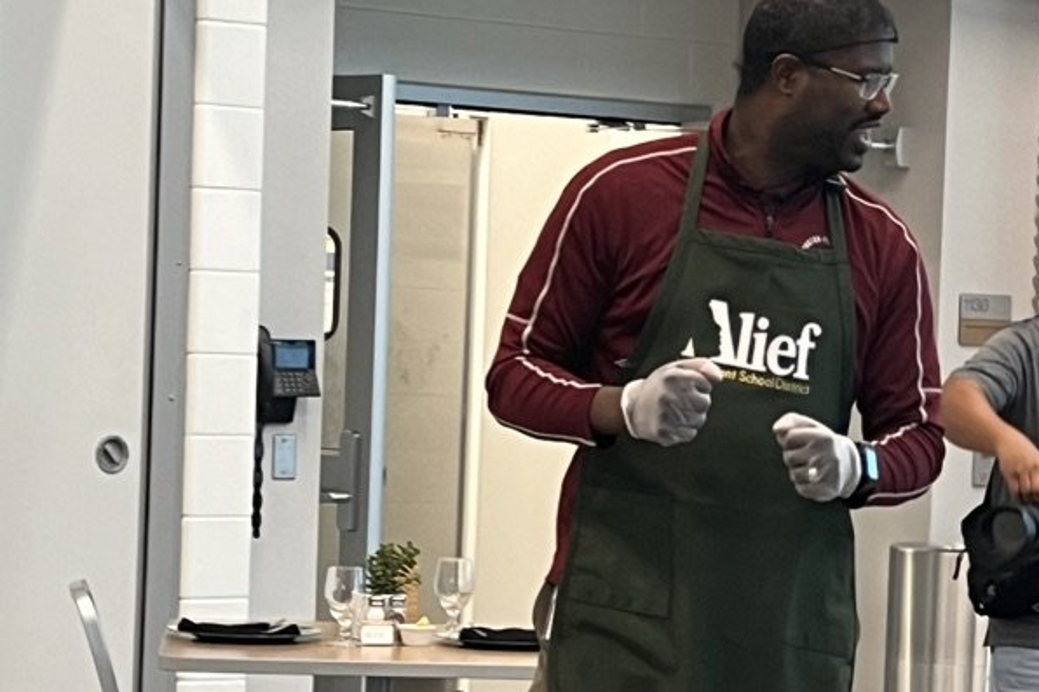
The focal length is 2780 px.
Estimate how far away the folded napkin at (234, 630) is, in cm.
587.1
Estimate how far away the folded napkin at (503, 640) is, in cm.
586.3
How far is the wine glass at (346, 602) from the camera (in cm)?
603.1
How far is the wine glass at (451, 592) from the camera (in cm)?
597.3
